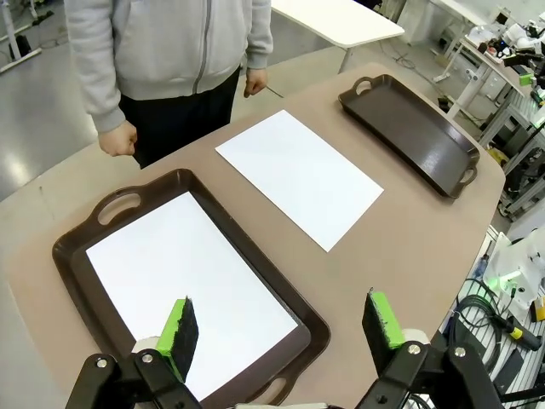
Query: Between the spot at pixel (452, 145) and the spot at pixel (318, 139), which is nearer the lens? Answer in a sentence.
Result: For the spot at pixel (318, 139) versus the spot at pixel (452, 145), closer to the camera is the spot at pixel (318, 139).
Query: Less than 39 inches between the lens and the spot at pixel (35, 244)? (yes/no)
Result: Yes.
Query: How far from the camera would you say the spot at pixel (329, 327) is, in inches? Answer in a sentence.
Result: By my estimate, the spot at pixel (329, 327) is 18.0 inches from the camera.
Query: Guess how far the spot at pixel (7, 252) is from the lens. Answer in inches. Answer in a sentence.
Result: The spot at pixel (7, 252) appears at a camera distance of 47.4 inches.
